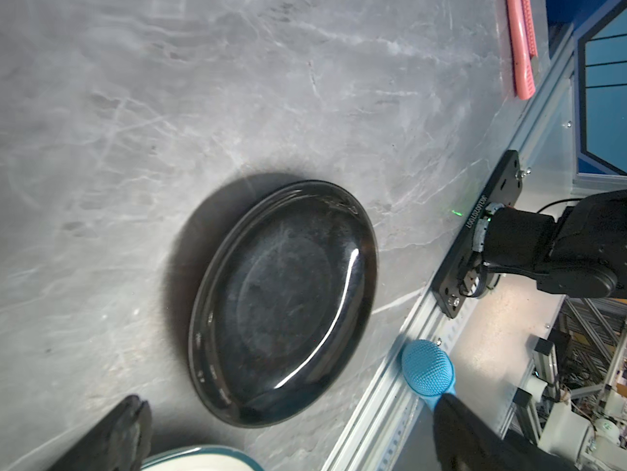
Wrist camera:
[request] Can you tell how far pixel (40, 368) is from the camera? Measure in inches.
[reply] Depth: 5.3in.
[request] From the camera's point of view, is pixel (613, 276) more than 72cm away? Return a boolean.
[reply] false
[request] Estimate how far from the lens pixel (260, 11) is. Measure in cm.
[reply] 16.7cm, roughly.
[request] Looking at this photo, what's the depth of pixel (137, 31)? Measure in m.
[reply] That's 0.132m.
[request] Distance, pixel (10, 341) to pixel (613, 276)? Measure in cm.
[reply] Straight line: 41.8cm.
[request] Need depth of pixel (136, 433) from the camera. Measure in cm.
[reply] The depth is 8.1cm.
